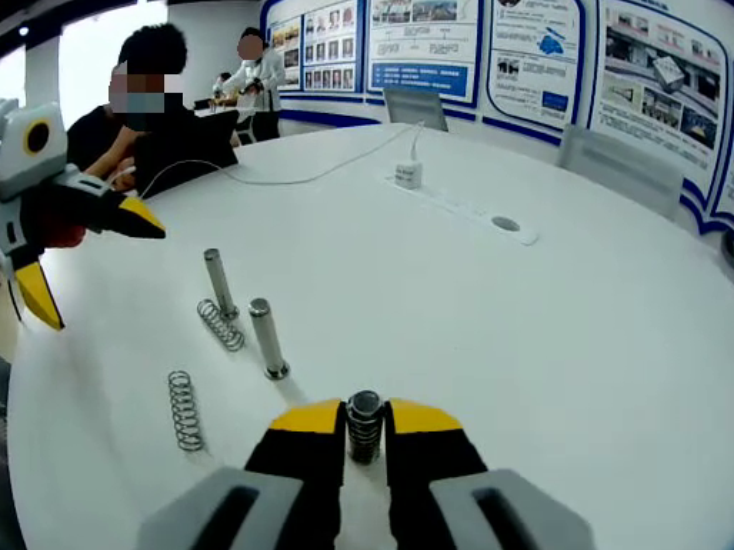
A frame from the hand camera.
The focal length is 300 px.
> what's the real distance the held spring seen at (363, 422) to the surface at (227, 197)
41.2 cm
> Please compute the straight-line distance between the surface at (210, 66) and the surface at (190, 253).
466.2 cm
> Let me know the depth of the held spring seen at (363, 422).
11.0 cm
